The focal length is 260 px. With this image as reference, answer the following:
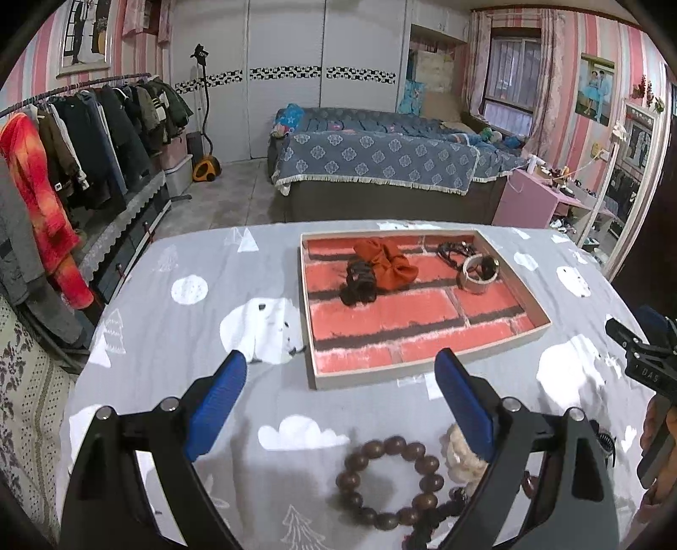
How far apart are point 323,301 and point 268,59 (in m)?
3.366

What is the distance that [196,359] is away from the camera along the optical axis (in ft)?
0.845

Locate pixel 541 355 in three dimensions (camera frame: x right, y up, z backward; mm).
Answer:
(287, -110, -274)

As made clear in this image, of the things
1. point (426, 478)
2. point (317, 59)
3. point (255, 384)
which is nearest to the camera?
point (426, 478)

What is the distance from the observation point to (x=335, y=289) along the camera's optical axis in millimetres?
358

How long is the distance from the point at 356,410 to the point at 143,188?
2.187 meters

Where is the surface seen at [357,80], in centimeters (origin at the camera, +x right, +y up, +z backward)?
(23.8, 249.6, -260.3)

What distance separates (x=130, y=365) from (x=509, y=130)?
12.116 ft

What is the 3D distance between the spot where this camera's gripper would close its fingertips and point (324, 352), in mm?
160

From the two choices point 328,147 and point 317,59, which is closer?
point 328,147

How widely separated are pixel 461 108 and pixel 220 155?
3.413 metres

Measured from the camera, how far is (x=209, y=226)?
1.869 m

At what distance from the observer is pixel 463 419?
3.02 inches

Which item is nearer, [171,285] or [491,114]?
[171,285]

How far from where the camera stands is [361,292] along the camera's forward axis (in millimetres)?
324

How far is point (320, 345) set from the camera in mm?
289

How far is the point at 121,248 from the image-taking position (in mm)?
1282

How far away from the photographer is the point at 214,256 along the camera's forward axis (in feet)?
1.293

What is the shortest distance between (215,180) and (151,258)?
270.7 cm

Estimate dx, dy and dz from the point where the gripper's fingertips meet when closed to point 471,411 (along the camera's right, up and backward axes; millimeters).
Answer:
(45, -10, 59)

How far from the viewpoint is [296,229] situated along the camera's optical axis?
0.459 meters

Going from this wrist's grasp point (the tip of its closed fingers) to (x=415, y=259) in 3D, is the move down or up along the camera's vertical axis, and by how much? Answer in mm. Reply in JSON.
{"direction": "up", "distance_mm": 65}

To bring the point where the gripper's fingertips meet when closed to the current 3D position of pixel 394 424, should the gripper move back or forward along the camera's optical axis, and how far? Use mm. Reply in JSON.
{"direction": "forward", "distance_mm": 93}

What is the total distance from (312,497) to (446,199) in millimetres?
1871

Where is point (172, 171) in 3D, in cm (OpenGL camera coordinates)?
(-166.8, 105.6, -205.6)

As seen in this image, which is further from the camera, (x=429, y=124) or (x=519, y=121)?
(x=429, y=124)

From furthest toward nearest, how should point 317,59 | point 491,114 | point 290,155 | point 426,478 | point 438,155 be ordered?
point 491,114 > point 317,59 > point 438,155 > point 290,155 > point 426,478
